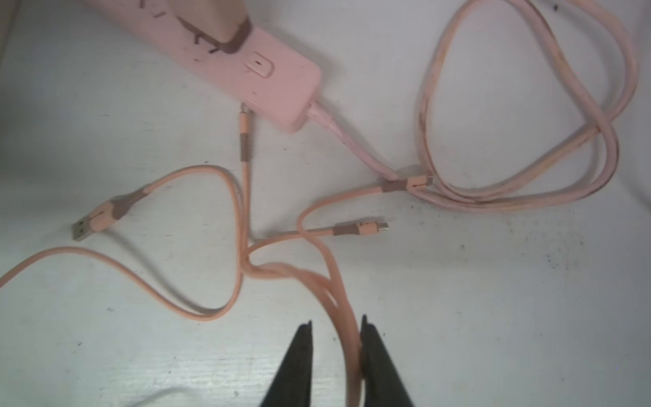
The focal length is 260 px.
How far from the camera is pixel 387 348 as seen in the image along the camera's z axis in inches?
7.35

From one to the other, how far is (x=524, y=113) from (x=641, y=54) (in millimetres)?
124

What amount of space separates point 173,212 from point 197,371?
10.0cm

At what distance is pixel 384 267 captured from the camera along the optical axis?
0.625 feet

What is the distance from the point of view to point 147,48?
0.196 m

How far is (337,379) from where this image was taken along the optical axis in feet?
0.604

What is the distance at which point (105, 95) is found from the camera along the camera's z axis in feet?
0.629

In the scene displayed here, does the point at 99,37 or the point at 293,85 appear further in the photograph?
the point at 99,37

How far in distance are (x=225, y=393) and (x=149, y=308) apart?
73 mm

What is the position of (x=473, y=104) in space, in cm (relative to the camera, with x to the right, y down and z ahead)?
(11.9, -7.4, 20.2)

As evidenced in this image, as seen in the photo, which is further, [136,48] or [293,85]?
[136,48]

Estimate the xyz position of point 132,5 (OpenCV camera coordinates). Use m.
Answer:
(-0.126, -0.121, 0.170)

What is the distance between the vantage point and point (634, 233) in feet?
0.654

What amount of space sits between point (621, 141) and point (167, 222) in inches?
14.10

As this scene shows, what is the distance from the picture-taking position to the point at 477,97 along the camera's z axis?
20.3cm

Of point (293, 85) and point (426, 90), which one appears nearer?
point (293, 85)

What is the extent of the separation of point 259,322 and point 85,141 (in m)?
0.170

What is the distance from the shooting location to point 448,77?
203 millimetres

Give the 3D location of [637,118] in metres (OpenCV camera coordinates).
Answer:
(0.261, -0.066, 0.205)

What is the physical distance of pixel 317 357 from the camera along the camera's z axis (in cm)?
18.5

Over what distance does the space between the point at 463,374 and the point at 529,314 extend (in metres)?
0.064
